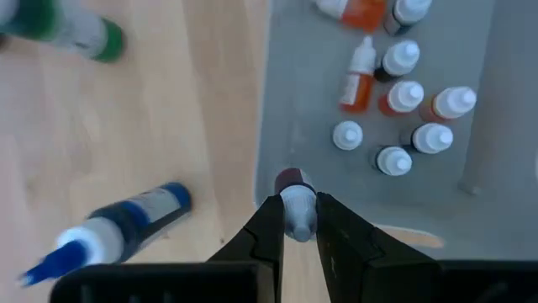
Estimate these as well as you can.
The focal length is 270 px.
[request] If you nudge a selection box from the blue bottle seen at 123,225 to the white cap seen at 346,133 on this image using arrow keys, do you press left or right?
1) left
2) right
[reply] 2)
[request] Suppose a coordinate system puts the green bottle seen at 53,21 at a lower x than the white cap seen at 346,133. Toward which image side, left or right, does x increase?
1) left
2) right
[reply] 2)
